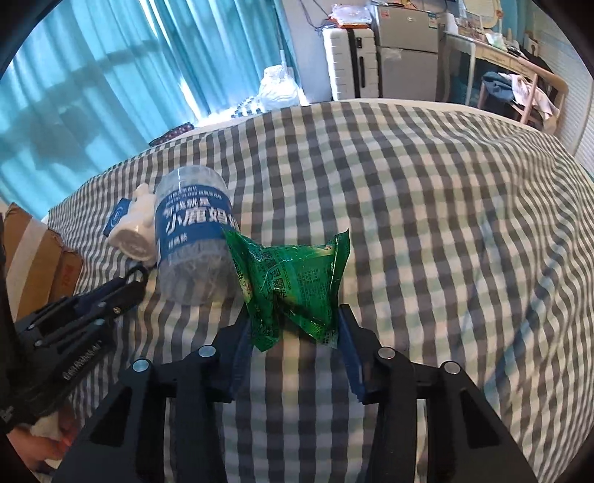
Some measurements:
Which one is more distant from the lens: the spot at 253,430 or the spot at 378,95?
spot at 378,95
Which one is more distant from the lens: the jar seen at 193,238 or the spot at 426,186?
spot at 426,186
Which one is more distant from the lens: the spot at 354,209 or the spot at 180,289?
spot at 354,209
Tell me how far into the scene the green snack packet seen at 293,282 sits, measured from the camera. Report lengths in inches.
4.4
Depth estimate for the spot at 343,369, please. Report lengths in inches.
4.6
